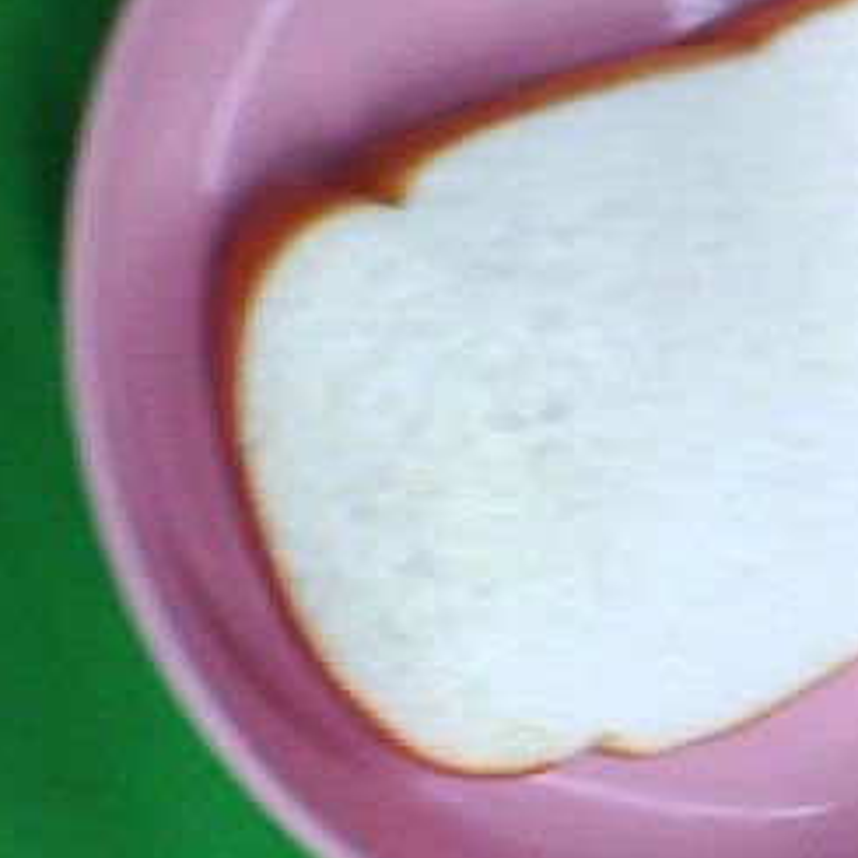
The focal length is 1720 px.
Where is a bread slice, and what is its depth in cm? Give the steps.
Position in the image: (646, 404)
Endpoints: (555, 77), (766, 708)
Apparent size = sqrt((766 - 555)^2 + (708 - 77)^2) = 665 px
Real size: about 10.4 cm
Depth = focal length * real size / apparent size = 1720 * 10.4 / 665 = 26.9 cm
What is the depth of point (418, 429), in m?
0.25
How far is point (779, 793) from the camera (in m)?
0.29
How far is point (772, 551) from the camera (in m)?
0.27
